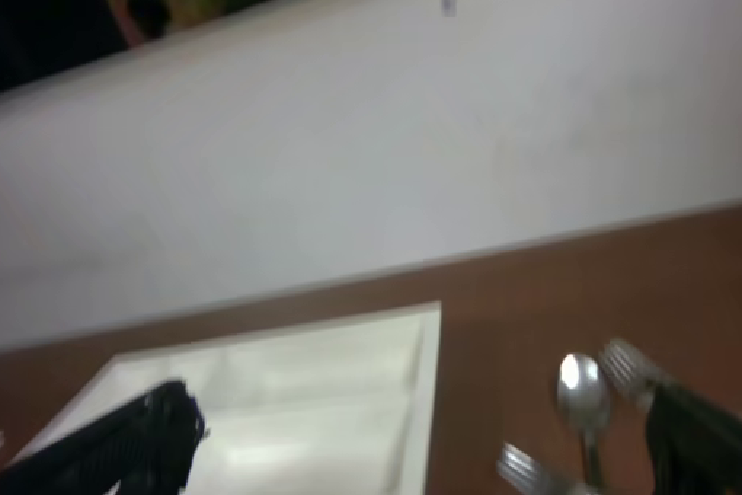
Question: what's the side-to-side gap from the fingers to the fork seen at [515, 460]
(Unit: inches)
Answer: 3.1 in to the right.

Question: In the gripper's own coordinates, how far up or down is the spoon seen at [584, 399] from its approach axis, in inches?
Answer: Move the gripper 9.4 in down.

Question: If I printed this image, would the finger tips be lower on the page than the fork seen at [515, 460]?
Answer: No.

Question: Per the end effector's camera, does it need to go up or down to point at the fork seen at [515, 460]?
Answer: Move down in the image.

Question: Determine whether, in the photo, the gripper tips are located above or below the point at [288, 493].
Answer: In the photo, the gripper tips are above the point at [288, 493].

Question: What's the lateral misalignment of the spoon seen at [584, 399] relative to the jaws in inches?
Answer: Something like 5.7 in to the right.

